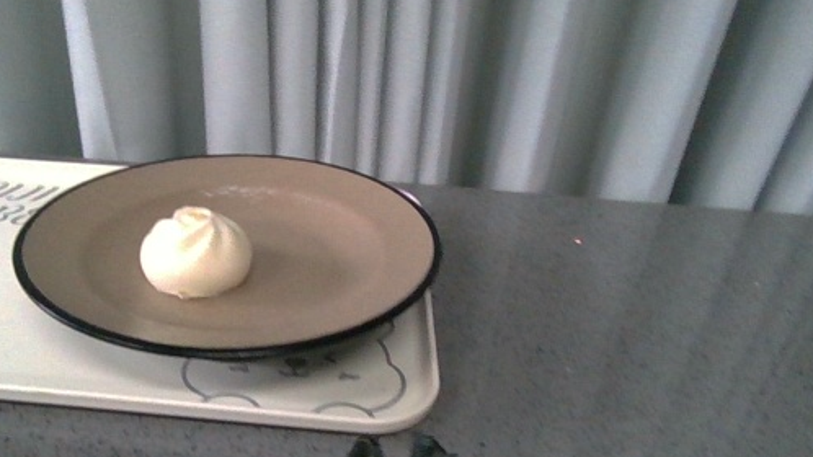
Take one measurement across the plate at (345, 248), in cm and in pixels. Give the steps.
Actual size ≈ 21.8 cm
Edges: (13, 257), (439, 257)
Apparent size = 439 − 13 = 426 px
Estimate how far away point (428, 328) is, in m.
0.358
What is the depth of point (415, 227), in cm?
38.0
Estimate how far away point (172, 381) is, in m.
0.324
